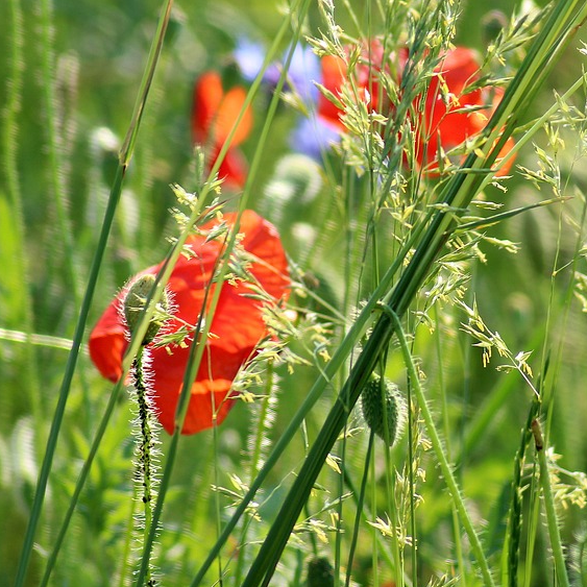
Question: Guess the length of the blue cornflower at 272,75. Measure in centimetres. Just the number.
Answer: 3.5

Question: Which has the larger depth value, the red poppy flower at 187,313 or the blue cornflower at 272,75?
Answer: blue cornflower

